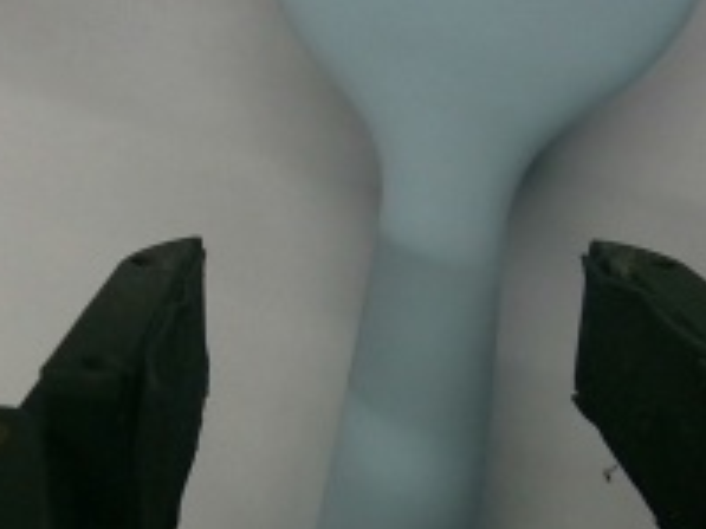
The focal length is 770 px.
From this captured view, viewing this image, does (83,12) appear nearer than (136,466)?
No

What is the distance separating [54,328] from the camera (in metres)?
0.150

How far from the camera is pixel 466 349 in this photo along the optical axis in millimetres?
116

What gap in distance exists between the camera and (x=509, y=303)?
0.471 feet

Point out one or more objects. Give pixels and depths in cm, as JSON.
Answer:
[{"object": "blue spatula", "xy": [466, 179], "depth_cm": 11.5}]

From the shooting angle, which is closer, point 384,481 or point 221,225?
point 384,481

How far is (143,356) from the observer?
7.2 cm

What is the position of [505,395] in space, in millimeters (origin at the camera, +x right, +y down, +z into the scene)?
(28, 24, 143)

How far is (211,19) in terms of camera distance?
15.1 centimetres

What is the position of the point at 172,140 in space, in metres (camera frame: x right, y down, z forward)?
(-0.036, -0.024, 0.150)

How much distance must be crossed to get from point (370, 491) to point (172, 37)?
3.73 inches

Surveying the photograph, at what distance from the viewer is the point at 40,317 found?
0.492ft

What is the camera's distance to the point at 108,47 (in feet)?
0.499

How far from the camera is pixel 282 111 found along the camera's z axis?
0.488ft

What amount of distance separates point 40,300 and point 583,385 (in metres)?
0.105

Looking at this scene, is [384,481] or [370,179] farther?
[370,179]
